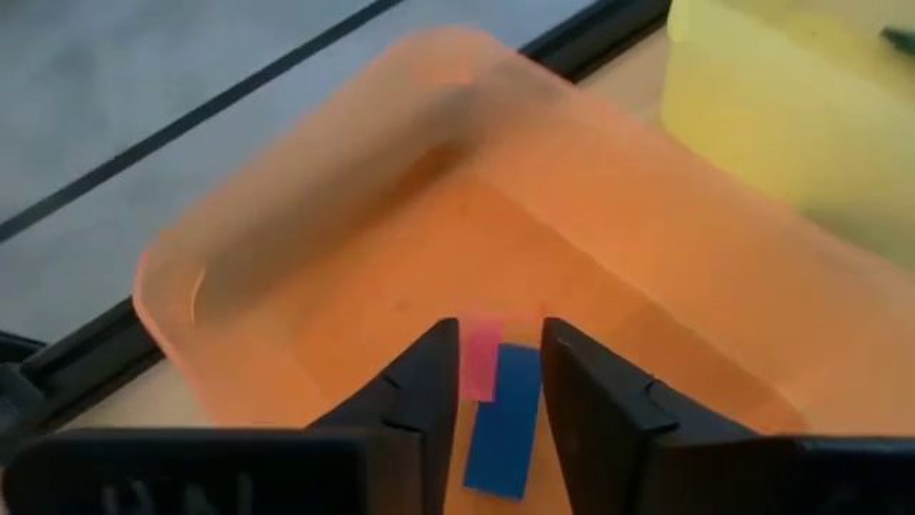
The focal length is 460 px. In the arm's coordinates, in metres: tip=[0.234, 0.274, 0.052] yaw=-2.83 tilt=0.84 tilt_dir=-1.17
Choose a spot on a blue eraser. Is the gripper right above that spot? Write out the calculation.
Blue eraser: at (503, 421)
Where the gripper would land: (509, 396)
Gap right in the picture ≈ -0.002 m
Gap up in the picture ≈ -0.008 m
Picture right, in the arm's axes = (cos(yaw), sin(yaw)) = (cos(-2.83), sin(-2.83)) = (-0.952, -0.307)
Picture up, in the arm's axes = (-sin(yaw), cos(yaw)) = (0.307, -0.952)
Move = gap right * picture right + gap up * picture up = -0.002 * (-0.952, -0.307) + (-0.008) * (0.307, -0.952) = (-0.001, 0.008) m
Target = tip + move = (0.234, 0.274) + (-0.001, 0.008) = (0.233, 0.282) m
Distance to move = sqrt((-0.001)^2 + 0.008^2) = 0.008 m
Lined up (within 0.02 m)? 0.008 < 0.02, so yes
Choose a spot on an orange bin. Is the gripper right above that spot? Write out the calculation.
Orange bin: at (431, 186)
Where the gripper would land: (509, 396)
Gap right in the picture ≈ -0.030 m
Gap up in the picture ≈ 0.092 m
Picture right, in the arm's axes = (cos(yaw), sin(yaw)) = (cos(-2.83), sin(-2.83)) = (-0.952, -0.307)
Picture up, in the arm's axes = (-sin(yaw), cos(yaw)) = (0.307, -0.952)
Move = gap right * picture right + gap up * picture up = -0.030 * (-0.952, -0.307) + 0.092 * (0.307, -0.952) = (0.057, -0.078) m
Target = tip + move = (0.234, 0.274) + (0.057, -0.078) = (0.291, 0.196) m
Distance to move = sqrt(0.057^2 + (-0.078)^2) = 0.097 m
Lined up (within 0.02 m)? 0.097 >= 0.02, so no
